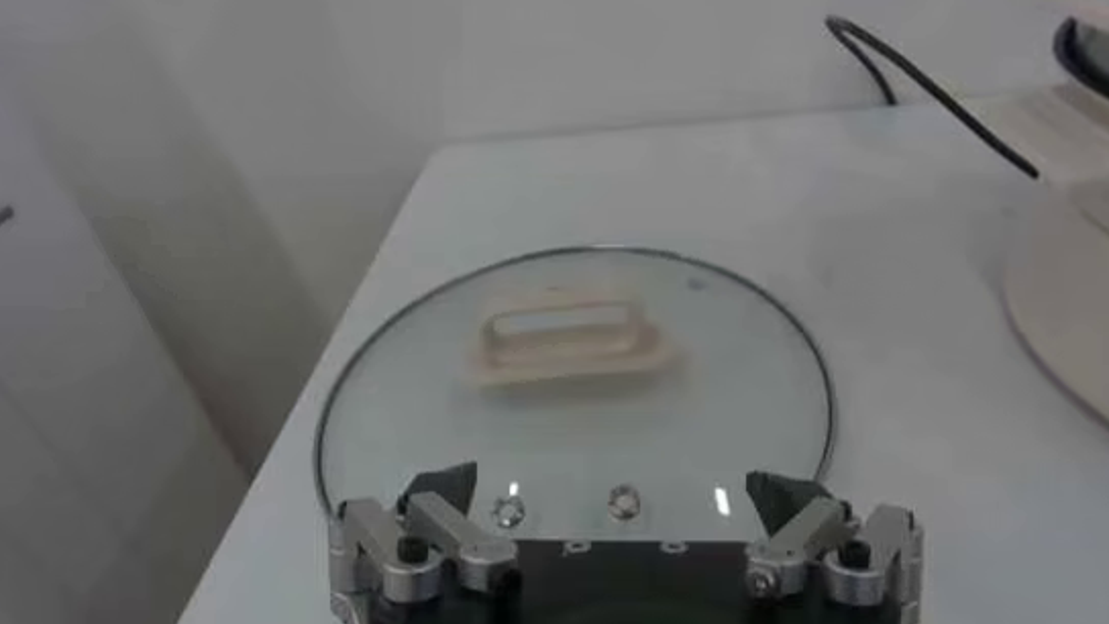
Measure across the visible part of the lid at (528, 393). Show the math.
True span ≈ 28.3 cm
Edge pixels: (331, 393), (830, 393)
Apparent span = 830 - 331 = 499 px
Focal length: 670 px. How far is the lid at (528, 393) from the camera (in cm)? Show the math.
Depth = focal length · true span / apparent span = 670 · 28.3 / 499 = 38.0 cm
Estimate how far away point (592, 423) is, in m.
0.35
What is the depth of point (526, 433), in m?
0.35
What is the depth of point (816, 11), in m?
0.60
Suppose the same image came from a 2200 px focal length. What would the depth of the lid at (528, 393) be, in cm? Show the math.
Depth = focal length · true span / apparent span = 2200 · 28.3 / 499 = 124.8 cm
